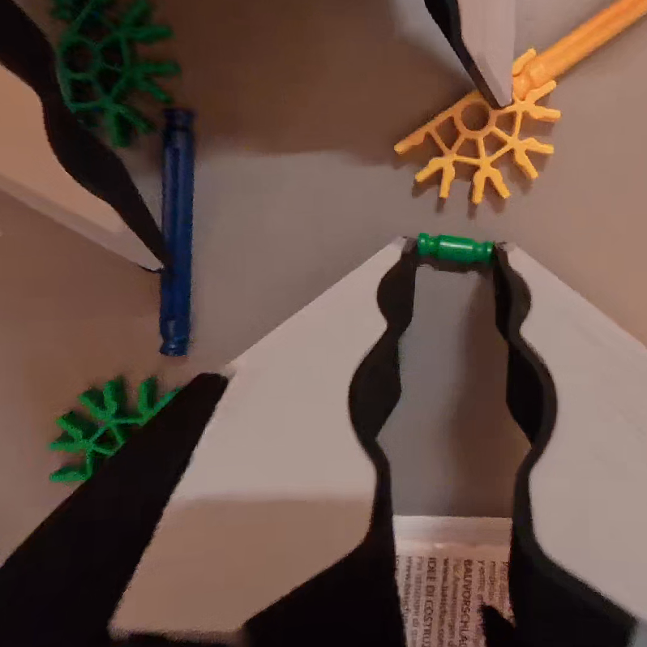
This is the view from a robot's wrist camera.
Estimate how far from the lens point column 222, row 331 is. Approximately 0.164 m.
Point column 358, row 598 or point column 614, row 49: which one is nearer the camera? Point column 358, row 598.
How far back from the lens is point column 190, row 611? Approximately 0.069 m.
